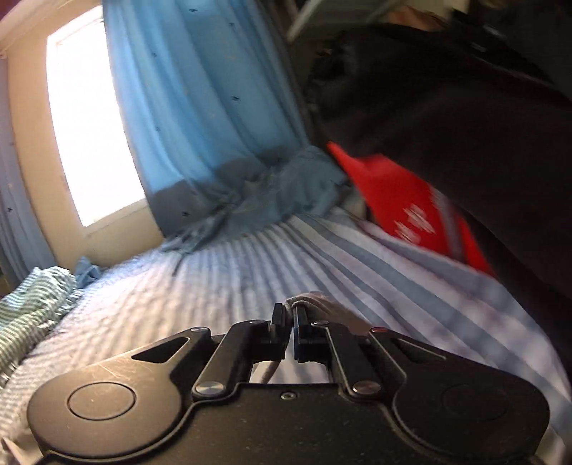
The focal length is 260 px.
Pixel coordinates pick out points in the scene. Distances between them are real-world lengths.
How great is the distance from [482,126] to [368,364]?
22.6 centimetres

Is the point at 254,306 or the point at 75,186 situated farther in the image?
the point at 75,186

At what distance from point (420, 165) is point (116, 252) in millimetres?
1567

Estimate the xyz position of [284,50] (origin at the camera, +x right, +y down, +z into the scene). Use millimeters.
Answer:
(-26, -1016, 1111)

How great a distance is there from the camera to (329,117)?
37.7 centimetres

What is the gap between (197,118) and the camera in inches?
49.04

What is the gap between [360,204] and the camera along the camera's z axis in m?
0.819

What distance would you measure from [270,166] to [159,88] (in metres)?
0.769

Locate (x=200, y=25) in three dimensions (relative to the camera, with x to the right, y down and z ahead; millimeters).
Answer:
(-498, -1229, 1038)

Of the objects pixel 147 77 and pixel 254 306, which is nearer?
pixel 254 306

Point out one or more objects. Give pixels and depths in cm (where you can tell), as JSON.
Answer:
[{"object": "blue-and-white striped sheet", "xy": [250, 272], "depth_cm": 66.7}, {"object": "blue curtain", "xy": [200, 107], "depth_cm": 122.4}, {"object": "bright window", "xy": [89, 118]}]

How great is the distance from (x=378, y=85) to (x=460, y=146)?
0.508 ft

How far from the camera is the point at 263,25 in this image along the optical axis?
103.9 centimetres

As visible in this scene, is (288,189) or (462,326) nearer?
(462,326)

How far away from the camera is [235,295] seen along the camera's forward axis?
570 millimetres

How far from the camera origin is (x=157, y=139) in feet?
4.062

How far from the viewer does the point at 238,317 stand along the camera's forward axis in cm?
49.1

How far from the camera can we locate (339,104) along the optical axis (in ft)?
1.131
